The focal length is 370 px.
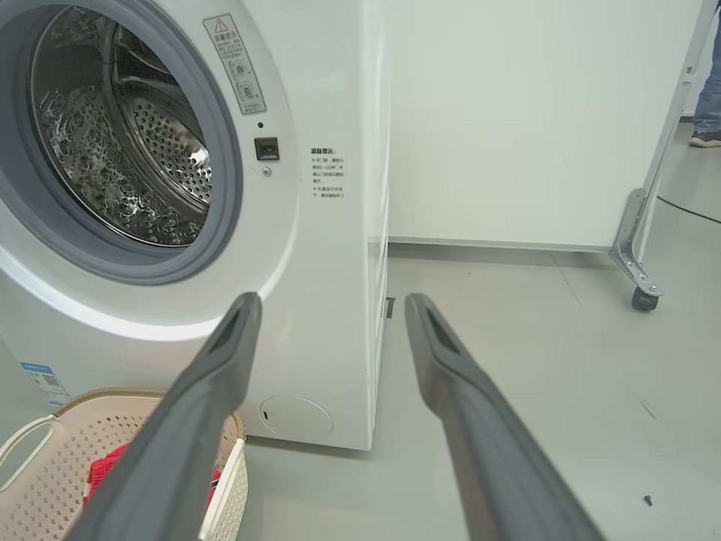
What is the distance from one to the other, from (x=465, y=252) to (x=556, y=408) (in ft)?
1.789

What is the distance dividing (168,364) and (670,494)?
27.78 inches

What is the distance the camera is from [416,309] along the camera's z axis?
0.327 ft

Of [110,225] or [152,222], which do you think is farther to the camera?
[152,222]

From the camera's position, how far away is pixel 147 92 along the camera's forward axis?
659 mm

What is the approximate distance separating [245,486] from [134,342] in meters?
0.235

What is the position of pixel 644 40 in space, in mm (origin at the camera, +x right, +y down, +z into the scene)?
(521, -424, 718)

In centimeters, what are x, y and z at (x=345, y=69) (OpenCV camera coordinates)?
(-1.1, -14.9, 27.4)

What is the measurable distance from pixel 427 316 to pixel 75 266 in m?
0.514

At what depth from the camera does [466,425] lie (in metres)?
0.072

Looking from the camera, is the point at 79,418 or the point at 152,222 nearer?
the point at 79,418

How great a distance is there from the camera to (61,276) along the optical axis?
1.463ft

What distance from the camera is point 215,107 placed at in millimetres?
312

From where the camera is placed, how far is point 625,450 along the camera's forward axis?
0.591 metres

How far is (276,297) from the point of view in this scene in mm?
399

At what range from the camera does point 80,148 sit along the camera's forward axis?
0.578m

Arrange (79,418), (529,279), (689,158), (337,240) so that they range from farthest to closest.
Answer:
(689,158), (529,279), (79,418), (337,240)

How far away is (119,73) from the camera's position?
2.095ft

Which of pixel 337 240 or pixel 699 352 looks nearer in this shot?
pixel 337 240

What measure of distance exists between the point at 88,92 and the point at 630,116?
1040 millimetres

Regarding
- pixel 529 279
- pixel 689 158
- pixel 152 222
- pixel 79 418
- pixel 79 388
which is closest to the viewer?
pixel 79 418

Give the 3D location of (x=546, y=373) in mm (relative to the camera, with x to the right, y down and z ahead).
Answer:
(338, 190, 722)

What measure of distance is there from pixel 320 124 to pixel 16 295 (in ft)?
1.598
